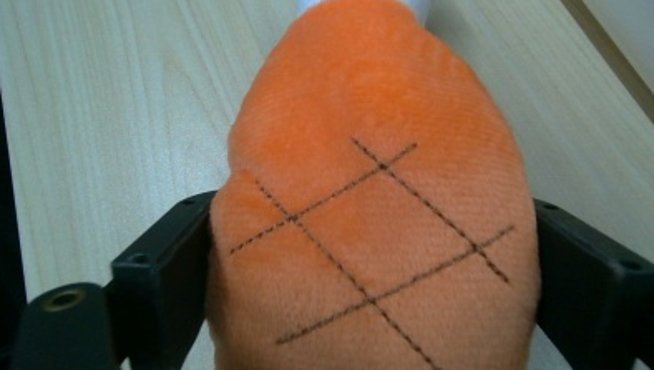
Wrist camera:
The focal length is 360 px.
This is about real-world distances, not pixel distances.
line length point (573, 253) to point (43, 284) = 155 mm
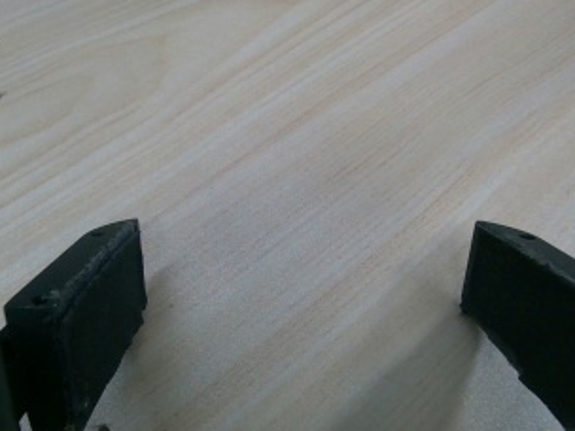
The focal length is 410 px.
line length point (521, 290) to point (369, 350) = 45 mm
